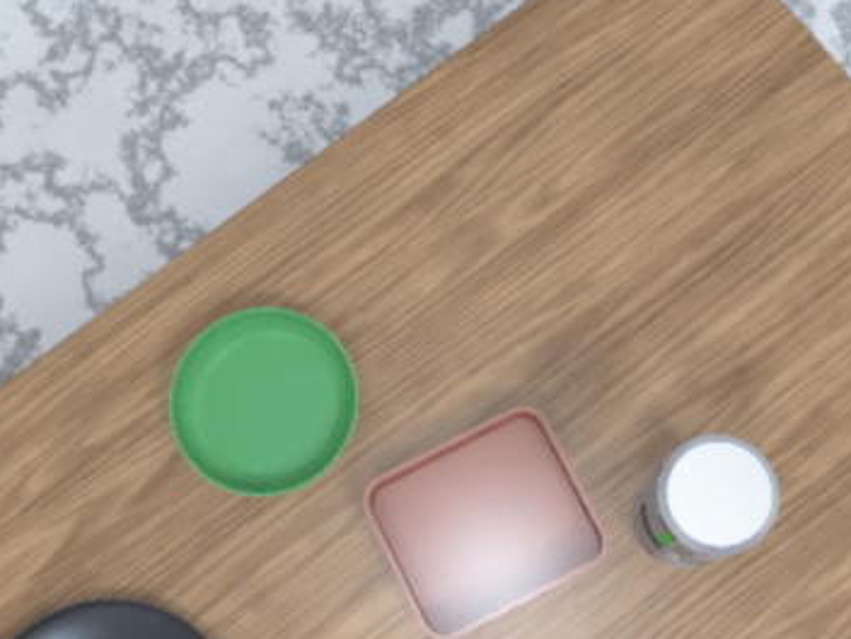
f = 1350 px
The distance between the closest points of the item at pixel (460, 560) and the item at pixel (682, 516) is 0.017m.
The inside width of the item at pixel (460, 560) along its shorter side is 0.086m.
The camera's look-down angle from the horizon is 77°.
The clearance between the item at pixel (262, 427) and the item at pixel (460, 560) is 0.022m.
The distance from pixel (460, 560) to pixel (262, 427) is 0.129m.
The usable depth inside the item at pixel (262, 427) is 0.019m.
